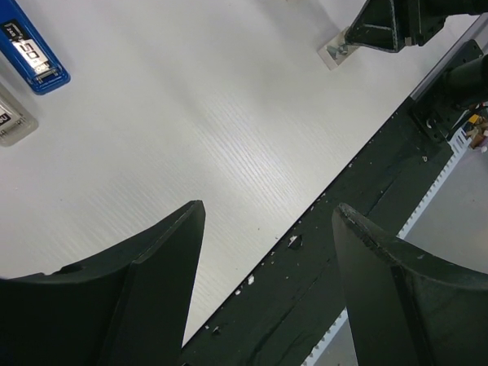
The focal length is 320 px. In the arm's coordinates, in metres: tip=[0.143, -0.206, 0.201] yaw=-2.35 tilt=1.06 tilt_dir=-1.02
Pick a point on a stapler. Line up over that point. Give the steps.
Stapler: pixel (32, 50)
Where the gripper would land: (194, 213)
Error right in the picture ≈ -0.139 m
Error up in the picture ≈ 0.126 m
Picture right, in the arm's axes = (cos(yaw), sin(yaw)) = (cos(-2.35), sin(-2.35)) = (-0.703, -0.711)
Picture up, in the arm's axes = (-sin(yaw), cos(yaw)) = (0.711, -0.703)
Move = error right × picture right + error up × picture up = -0.139 × (-0.703, -0.711) + 0.126 × (0.711, -0.703) = (0.187, 0.010) m
New position = tip + move = (0.143, -0.206) + (0.187, 0.010) = (0.330, -0.196) m
Distance to move = √(0.187² + 0.010²) = 0.187 m
Lined up before the move (within 0.02 m)? 0.187 ≥ 0.02, so no
